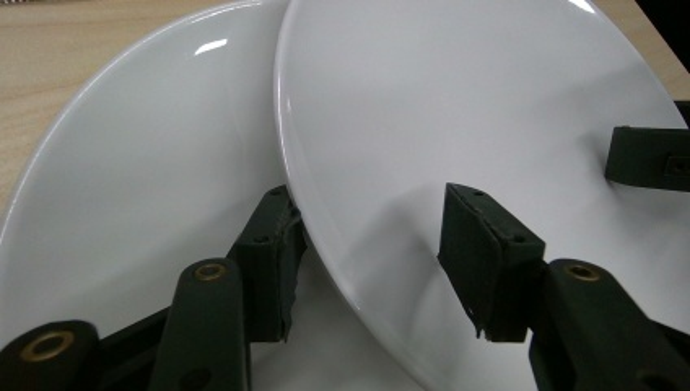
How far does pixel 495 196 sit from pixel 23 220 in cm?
14.6

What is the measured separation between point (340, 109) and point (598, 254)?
0.130 meters

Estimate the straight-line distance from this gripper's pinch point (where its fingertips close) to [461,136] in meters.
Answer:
0.054

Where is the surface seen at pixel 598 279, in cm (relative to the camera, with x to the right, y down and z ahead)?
(4.6, 1.5, 6.3)

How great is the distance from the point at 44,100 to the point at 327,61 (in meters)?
0.089

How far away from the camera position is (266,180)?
0.104 metres

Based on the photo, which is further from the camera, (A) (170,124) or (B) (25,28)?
(B) (25,28)

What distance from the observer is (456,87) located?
5.78 inches

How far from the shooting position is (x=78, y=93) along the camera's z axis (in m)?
0.100

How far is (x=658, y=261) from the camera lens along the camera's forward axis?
16.1 centimetres

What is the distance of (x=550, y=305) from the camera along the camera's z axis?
0.062 metres

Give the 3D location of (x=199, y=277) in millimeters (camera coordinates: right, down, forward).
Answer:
(-28, 15, 66)

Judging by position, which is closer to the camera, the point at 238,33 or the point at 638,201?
the point at 238,33

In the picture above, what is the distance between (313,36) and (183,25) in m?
0.041

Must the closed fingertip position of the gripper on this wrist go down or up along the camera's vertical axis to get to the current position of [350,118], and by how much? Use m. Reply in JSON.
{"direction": "up", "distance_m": 0.030}

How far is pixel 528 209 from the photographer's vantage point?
0.145m

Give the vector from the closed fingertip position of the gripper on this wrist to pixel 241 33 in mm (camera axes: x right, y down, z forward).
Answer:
(-43, -60, 1)

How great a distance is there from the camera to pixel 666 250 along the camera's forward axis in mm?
164

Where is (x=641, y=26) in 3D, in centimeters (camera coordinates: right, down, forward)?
(28.4, -16.2, 33.6)

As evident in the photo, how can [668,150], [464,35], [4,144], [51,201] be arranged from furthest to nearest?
1. [464,35]
2. [668,150]
3. [4,144]
4. [51,201]

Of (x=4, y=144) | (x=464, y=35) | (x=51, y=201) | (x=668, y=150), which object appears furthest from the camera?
(x=464, y=35)

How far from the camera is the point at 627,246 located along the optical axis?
0.525 feet

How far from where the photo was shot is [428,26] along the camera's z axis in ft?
0.479

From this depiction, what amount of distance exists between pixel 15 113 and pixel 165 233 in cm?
6.6

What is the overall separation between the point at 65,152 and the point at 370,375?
97 mm

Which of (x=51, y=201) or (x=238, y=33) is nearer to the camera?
(x=51, y=201)

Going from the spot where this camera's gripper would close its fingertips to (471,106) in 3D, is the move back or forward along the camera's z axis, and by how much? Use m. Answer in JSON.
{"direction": "forward", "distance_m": 0.035}
